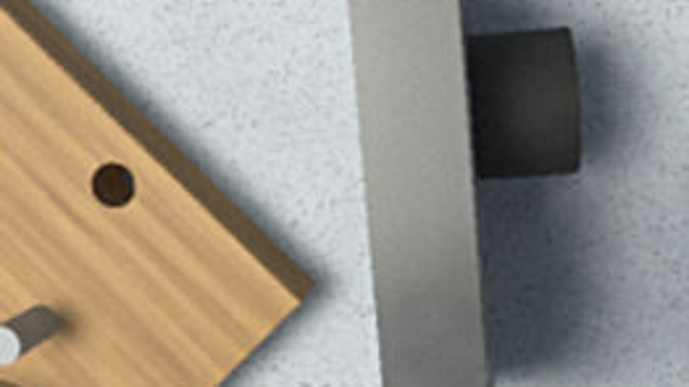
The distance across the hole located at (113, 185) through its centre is 0.014 meters.
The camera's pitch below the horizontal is 76°.
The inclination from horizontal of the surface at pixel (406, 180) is 0°.
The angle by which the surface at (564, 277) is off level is 0°.
